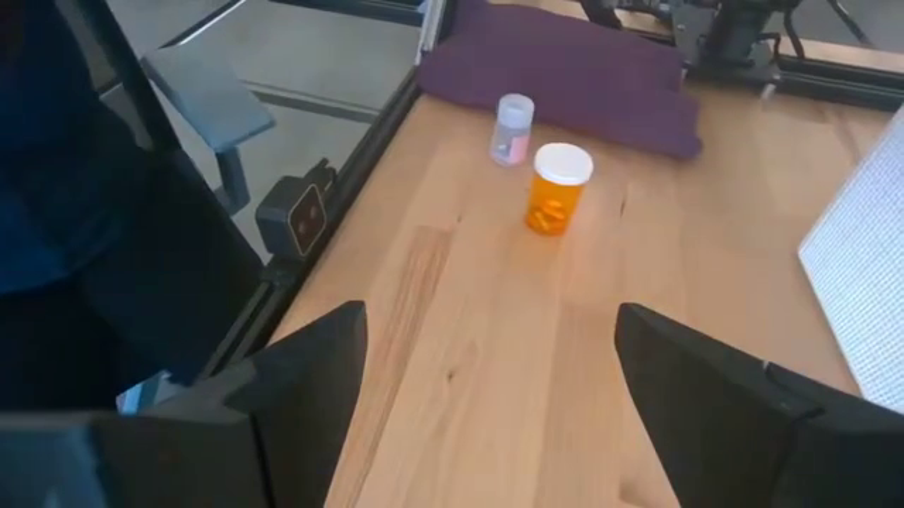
### Would the vial turn out narrow enough for fingers spreading to 5 centimeters? (Y/N)
Y

### Is the measured width of the bottle above 4.9 centimeters? (Y/N)
N

### Camera directions only: what left/right, up/down and forward/back move takes the bottle at (x=555, y=186) to the vial at (x=512, y=130)? Give it in centimetres. No need to be exact. Count left and up and forward as positive.
2, 6, 7

